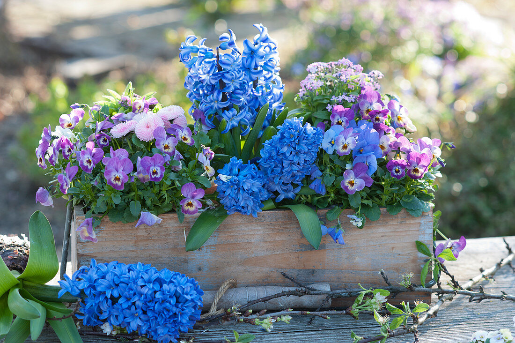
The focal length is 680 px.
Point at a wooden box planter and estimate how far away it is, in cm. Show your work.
Location: (267, 249)
Edges: (71, 244), (431, 244)
Span in the image = 431 − 71 = 360 px
Actual span ≈ 43.0 cm
Distance = focal length × actual span ÷ span in the image = 680 × 43.0 ÷ 360 = 81.2 cm
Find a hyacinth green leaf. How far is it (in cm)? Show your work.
Location: (40, 251)
Edges: (40, 211), (40, 283)
Span in the image = 283 − 211 = 72 px
Actual span ≈ 8.0 cm
Distance = focal length × actual span ÷ span in the image = 680 × 8.0 ÷ 72 = 75.6 cm
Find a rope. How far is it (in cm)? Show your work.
Location: (219, 296)
Edges: (202, 317), (231, 278)
Span in the image = √((231 − 202)² + (317 − 278)²) = 49 px
Actual span ≈ 5.6 cm
Distance = focal length × actual span ÷ span in the image = 680 × 5.6 ÷ 49 = 77.7 cm
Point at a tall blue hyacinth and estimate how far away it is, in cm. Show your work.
Location: (233, 79)
Edges: (188, 74), (283, 85)
Span in the image = √((283 − 188)² + (85 − 74)²) = 96 px
Actual span ≈ 11.5 cm
Distance = focal length × actual span ÷ span in the image = 680 × 11.5 ÷ 96 = 81.5 cm
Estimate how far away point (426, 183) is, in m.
0.813
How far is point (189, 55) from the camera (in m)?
0.812
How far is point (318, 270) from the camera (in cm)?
82.4
